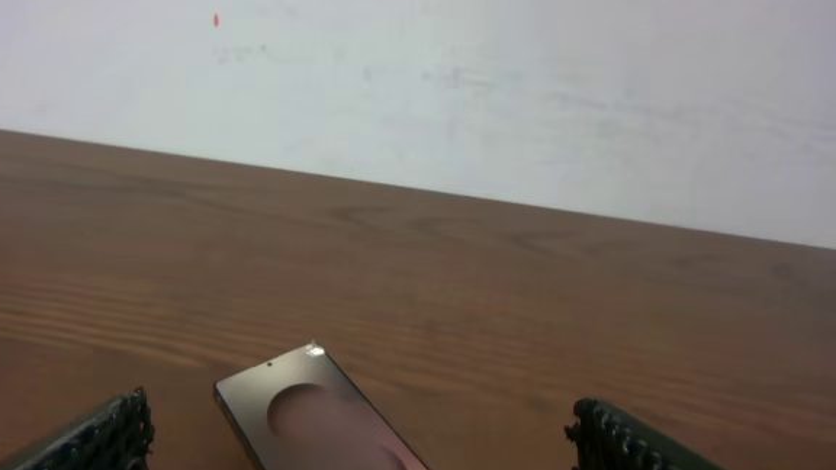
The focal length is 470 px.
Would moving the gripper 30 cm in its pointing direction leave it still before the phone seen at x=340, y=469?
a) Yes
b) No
b
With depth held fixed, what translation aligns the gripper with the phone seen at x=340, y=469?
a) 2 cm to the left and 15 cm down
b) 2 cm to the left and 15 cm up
a
